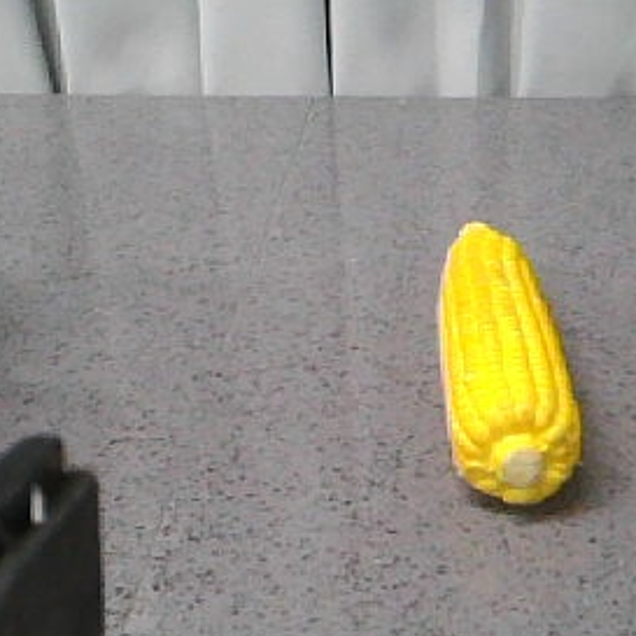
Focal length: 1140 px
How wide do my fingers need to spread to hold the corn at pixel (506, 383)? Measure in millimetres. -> That'd be about 45 millimetres.
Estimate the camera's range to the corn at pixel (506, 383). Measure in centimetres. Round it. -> Around 41 centimetres.
